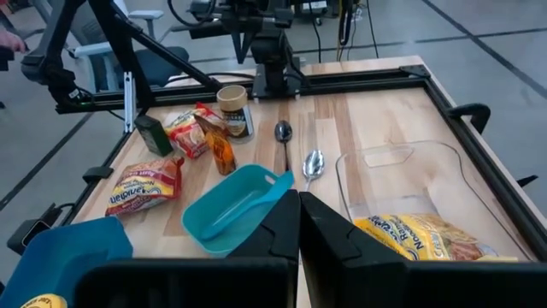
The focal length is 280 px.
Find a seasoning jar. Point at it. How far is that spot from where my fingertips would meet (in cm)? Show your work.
Where the fingertips would meet: pixel (300, 202), depth ≈ 10.9 cm
Seasoning jar: pixel (232, 101), depth ≈ 53.9 cm
Forward = object depth − fingertip depth = 53.9 − 10.9 = 43.0 cm
Right of the fingertips ≈ -9.0 cm
Down from the fingertips ≈ -12.2 cm
Total distance = √(forward² + right² + down²) = √(43.0² + (-9.0)² + (-12.2)²) = 45.6 cm
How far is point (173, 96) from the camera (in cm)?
77.5
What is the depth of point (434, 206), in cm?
43.5
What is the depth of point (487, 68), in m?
2.29
